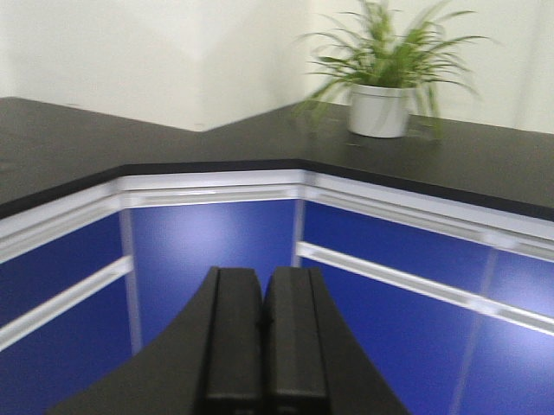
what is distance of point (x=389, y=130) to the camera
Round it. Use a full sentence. In camera coordinates, point (x=389, y=130) has a depth of 110 centimetres.
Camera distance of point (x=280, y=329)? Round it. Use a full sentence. The picture puts point (x=280, y=329) at a depth of 8 centimetres.
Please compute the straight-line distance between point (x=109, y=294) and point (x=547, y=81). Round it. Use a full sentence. Point (x=547, y=81) lies at a distance from point (x=109, y=294) of about 129 centimetres.
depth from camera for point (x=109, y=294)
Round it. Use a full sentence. The depth of point (x=109, y=294) is 86 centimetres.
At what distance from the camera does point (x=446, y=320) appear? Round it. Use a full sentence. The estimated depth of point (x=446, y=320) from the camera is 90 centimetres.
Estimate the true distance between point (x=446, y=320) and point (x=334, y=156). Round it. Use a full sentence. Point (x=446, y=320) and point (x=334, y=156) are 42 centimetres apart.
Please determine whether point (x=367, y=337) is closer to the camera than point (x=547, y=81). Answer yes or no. Yes
